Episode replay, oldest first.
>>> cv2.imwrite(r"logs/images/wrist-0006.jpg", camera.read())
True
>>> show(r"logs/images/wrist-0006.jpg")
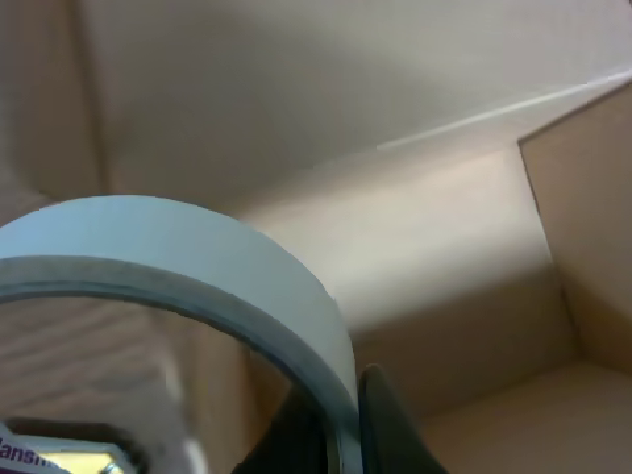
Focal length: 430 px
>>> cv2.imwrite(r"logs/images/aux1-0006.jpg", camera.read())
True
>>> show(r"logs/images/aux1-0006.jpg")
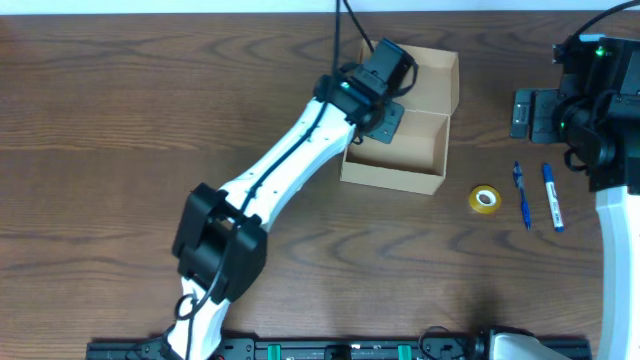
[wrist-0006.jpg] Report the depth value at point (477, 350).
It's about 23.4 centimeters away.
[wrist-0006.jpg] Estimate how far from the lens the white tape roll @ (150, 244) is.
Looks like 6.6 centimeters.
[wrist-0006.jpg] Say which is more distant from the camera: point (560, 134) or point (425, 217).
Point (425, 217) is further away.
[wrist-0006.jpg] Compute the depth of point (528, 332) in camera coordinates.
It's roughly 23.5 centimeters from the lens.
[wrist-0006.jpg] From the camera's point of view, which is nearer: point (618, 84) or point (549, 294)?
Point (618, 84) is closest.
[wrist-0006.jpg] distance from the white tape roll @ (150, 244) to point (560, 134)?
Somewhere around 20.0 centimeters.
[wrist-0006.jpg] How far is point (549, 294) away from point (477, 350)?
I get 5.3 centimeters.
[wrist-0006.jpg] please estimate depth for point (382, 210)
Estimated at 23.6 centimeters.
